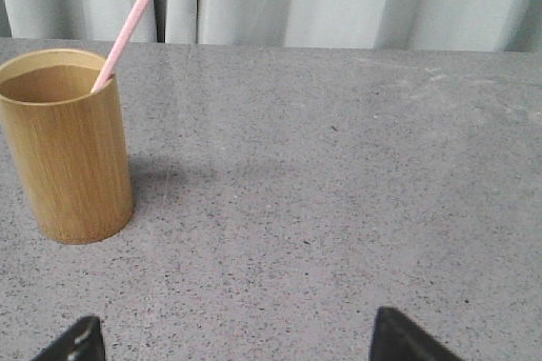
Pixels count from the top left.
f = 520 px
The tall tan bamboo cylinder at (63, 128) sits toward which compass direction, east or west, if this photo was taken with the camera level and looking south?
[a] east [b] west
a
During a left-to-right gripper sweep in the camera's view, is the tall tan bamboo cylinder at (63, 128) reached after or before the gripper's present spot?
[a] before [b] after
a
